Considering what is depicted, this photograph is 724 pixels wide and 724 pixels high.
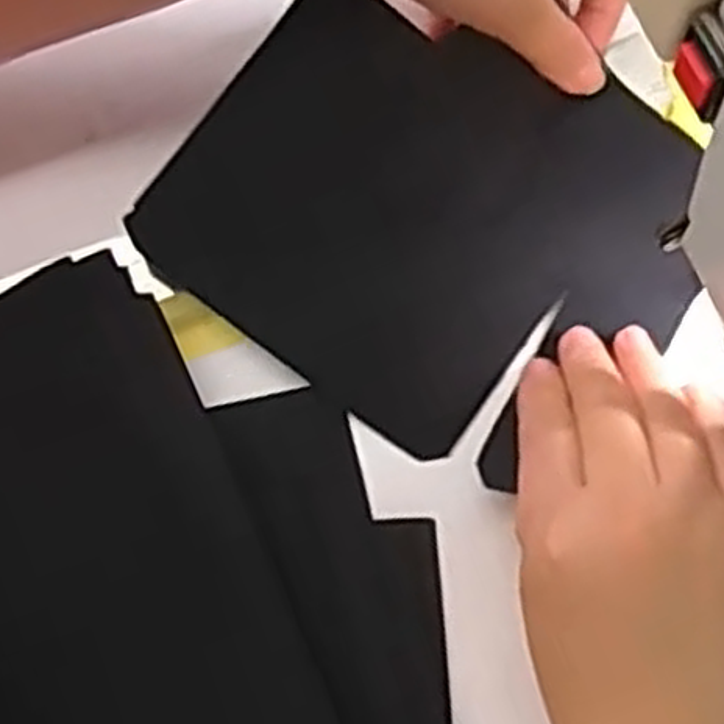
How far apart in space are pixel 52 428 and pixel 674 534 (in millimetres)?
199

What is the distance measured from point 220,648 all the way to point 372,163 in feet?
0.539

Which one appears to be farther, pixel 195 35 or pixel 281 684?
pixel 195 35

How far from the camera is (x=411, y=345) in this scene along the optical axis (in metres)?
0.378

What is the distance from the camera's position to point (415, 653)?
352 mm

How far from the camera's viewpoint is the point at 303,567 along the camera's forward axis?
0.357 metres

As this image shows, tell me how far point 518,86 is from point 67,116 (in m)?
0.161

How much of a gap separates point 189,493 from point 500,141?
15.7cm

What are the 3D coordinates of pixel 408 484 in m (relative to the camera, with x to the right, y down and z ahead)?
(0.015, 0.039, 0.367)

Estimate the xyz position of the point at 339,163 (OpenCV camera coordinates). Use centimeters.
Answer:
(-0.8, -6.7, 38.1)

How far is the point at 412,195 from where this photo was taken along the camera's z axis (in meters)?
0.383

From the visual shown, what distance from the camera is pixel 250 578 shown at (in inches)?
14.00

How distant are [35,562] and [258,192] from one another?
0.138 metres

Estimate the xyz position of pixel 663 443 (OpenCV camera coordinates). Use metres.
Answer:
(0.084, 0.023, 0.315)

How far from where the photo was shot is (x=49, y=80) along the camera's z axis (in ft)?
1.348

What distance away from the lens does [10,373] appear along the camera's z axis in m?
0.378

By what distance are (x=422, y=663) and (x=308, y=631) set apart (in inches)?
1.43

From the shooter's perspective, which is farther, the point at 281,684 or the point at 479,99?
the point at 479,99

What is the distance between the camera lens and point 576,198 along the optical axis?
38.4 centimetres

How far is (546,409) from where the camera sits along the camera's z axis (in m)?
0.339
